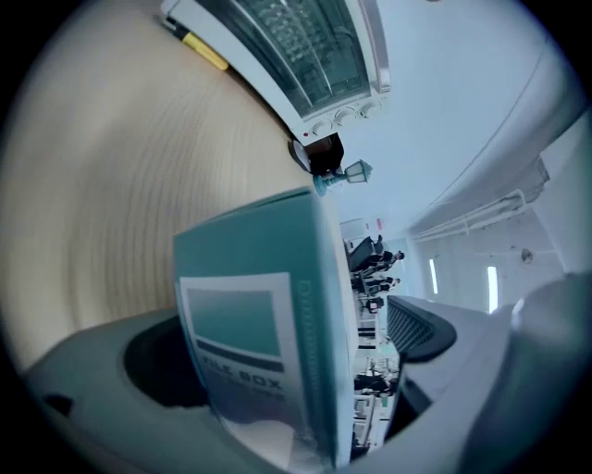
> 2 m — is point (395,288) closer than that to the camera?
nope
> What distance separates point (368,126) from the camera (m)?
I'd say 0.559 m.
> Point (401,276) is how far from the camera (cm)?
414.8 cm from the camera.
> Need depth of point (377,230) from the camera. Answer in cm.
About 218.5 cm.
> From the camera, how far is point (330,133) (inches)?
Close to 12.2 in.
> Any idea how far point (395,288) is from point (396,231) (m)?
Roughly 2.008 m.
